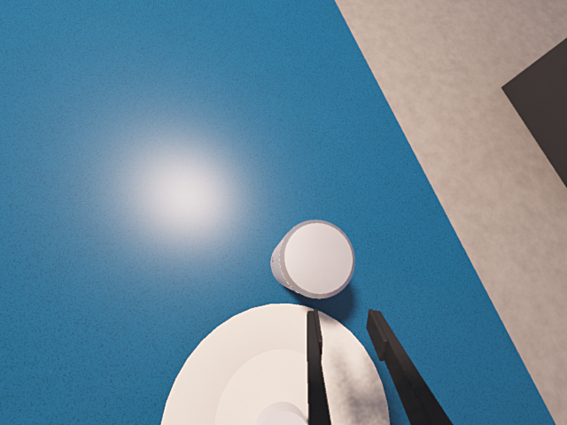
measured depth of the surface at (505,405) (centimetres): 29.3
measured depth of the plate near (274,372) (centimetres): 26.8
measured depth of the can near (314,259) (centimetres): 18.9
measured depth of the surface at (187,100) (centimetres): 35.1
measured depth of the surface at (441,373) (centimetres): 29.3
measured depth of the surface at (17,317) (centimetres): 25.6
